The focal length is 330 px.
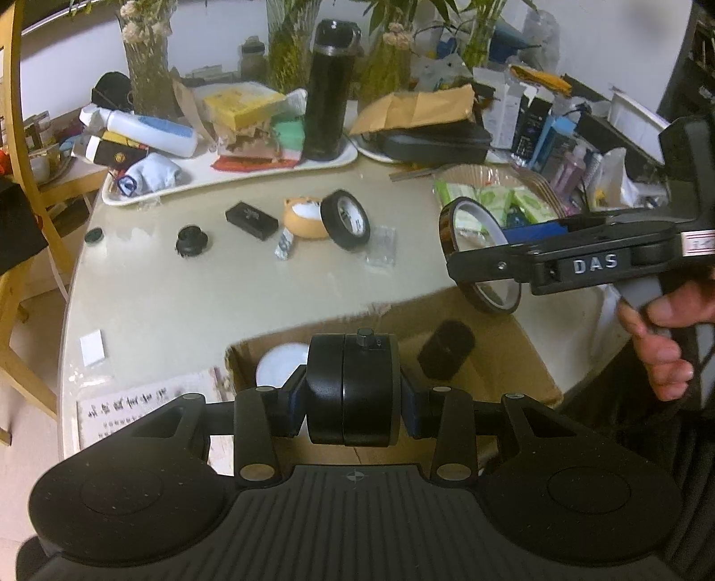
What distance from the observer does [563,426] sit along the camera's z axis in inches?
2.74

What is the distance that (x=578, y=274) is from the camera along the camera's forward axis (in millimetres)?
123

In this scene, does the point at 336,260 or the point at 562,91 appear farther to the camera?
the point at 562,91

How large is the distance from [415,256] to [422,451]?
23.9cm

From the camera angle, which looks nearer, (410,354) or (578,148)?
(410,354)

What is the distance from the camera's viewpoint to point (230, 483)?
5.9 cm

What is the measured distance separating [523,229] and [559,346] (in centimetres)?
19.8

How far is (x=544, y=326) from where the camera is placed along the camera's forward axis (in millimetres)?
369

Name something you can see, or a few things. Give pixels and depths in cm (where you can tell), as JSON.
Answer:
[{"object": "small clear bag", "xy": [380, 248]}, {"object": "black flask", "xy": [328, 90], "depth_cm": 42.2}, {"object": "black small box", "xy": [250, 219], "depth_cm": 38.7}, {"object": "black tape roll", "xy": [346, 219]}, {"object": "white tray", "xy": [178, 183], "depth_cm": 41.6}, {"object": "black knob", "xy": [191, 241], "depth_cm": 34.8}]

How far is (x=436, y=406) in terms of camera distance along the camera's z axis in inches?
4.01

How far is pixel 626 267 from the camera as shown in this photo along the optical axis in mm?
111

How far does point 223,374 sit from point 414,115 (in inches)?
17.89

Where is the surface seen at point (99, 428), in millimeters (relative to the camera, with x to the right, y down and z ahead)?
(-230, 118, 216)

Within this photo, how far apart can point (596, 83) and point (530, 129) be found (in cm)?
80.2

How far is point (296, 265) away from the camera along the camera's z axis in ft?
1.223

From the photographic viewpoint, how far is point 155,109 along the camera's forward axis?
44.0 cm

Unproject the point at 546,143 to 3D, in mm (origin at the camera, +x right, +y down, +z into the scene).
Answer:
(409, -329, 568)
